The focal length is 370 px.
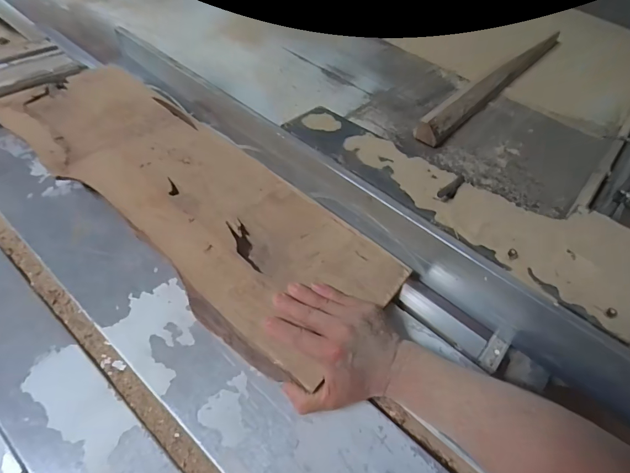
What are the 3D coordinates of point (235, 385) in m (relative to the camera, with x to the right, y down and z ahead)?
(-0.080, 0.154, 0.397)

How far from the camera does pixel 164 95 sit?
0.67 m

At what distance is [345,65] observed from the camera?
84.1 cm

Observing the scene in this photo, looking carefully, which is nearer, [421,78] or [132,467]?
[132,467]

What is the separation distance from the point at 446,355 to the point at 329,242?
19.3cm

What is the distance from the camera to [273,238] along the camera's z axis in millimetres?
465

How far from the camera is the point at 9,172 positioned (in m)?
0.59

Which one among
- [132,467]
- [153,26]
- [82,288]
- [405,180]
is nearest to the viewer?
[132,467]

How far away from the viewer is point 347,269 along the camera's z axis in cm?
44.2

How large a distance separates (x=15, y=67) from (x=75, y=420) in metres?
0.56

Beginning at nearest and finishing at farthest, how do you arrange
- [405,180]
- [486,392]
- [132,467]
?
[486,392] → [132,467] → [405,180]

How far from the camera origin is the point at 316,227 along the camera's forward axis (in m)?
0.47

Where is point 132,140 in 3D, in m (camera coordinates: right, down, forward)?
(-0.261, -0.139, 0.576)

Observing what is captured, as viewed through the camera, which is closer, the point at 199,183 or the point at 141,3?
the point at 199,183

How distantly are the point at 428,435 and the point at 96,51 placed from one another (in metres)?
0.93

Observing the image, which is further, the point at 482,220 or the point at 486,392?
the point at 482,220

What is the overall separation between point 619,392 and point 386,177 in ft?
1.22

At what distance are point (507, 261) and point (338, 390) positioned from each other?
0.26m

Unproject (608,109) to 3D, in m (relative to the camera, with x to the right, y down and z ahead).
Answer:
(0.664, -0.286, 0.775)

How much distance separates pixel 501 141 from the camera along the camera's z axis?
671 mm

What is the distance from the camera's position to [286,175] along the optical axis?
56.6 cm

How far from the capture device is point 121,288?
18.41 inches

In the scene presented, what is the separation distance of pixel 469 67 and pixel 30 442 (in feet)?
3.17
